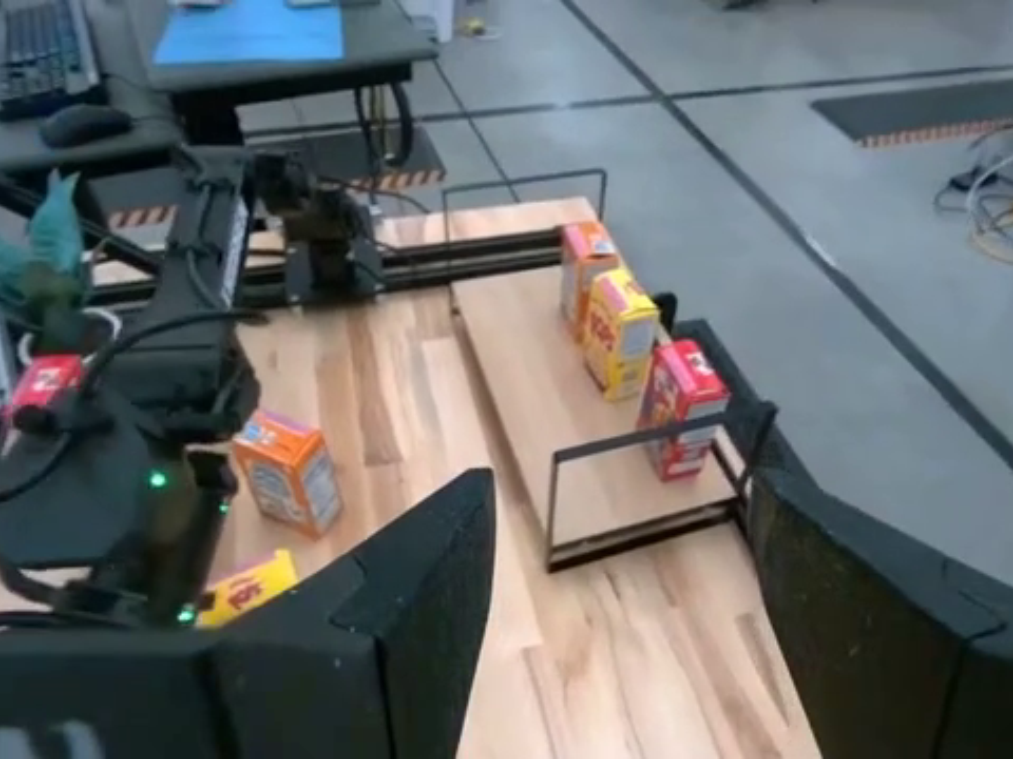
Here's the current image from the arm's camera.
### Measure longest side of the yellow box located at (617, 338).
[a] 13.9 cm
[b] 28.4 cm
a

